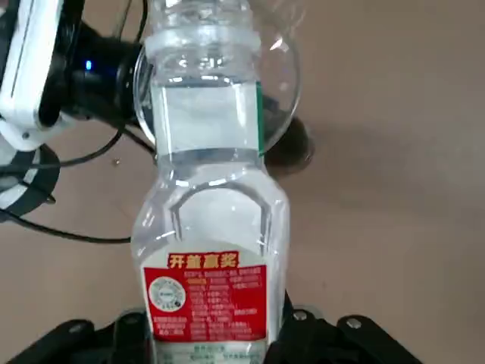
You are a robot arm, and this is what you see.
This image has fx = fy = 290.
Quick check: width of the red-printed label? Something like 0.039m.
